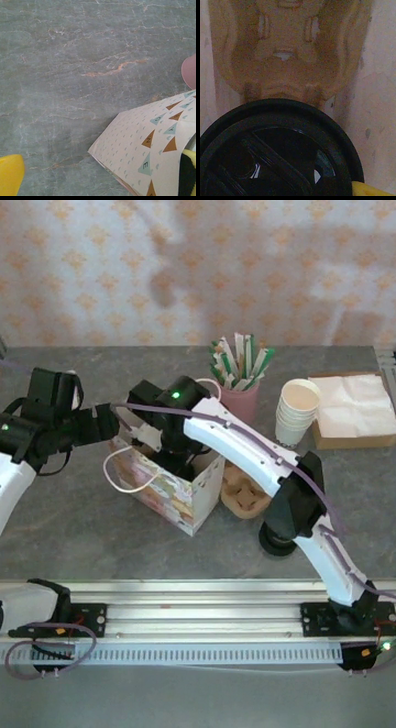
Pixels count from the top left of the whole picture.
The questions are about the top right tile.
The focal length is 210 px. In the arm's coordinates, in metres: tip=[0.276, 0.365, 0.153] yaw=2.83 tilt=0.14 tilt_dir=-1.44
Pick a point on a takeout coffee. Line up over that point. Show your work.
Takeout coffee: at (272, 171)
Where the gripper would land: (276, 194)
Offset right in the image ~ -0.002 m
Offset up in the image ~ 0.013 m
Image right, in the arm's axes = (cos(yaw), sin(yaw)) = (cos(2.83), sin(2.83)) = (-0.952, 0.307)
Image up, in the arm's axes = (-sin(yaw), cos(yaw)) = (-0.307, -0.952)
Move = offset right * image right + offset up * image up = -0.002 * (-0.952, 0.307) + 0.013 * (-0.307, -0.952) = (-0.002, -0.013) m
Goal = tip + move = (0.276, 0.365) + (-0.002, -0.013) = (0.274, 0.352) m
Length of the move = sqrt((-0.002)**2 + (-0.013)**2) = 0.013 m
Lined up already (within 0.02 m)? 0.013 < 0.02, so yes
